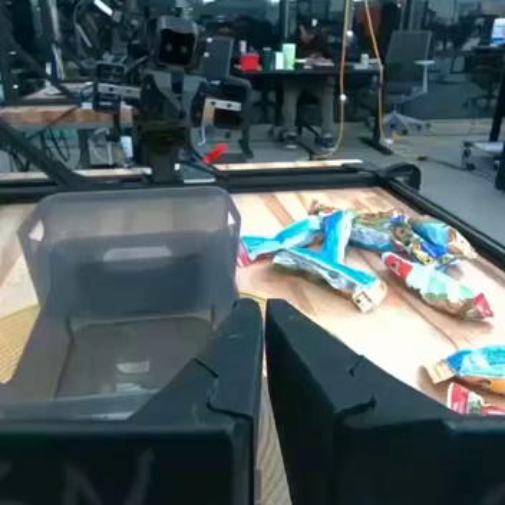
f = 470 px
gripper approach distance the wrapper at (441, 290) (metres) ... 0.295
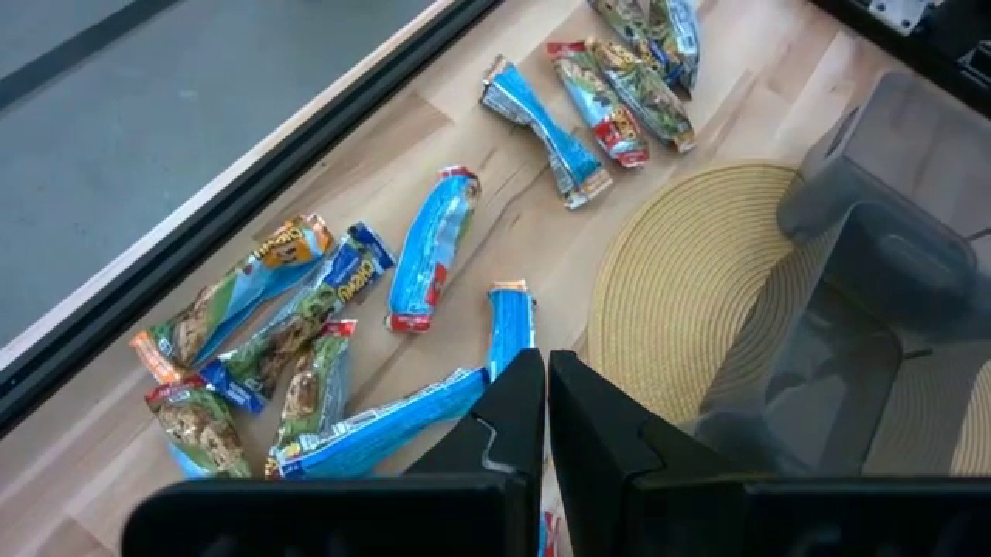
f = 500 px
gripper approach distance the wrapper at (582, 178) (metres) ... 0.292
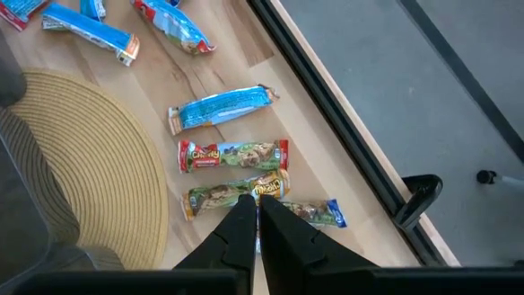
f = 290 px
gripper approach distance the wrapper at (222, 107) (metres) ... 0.254
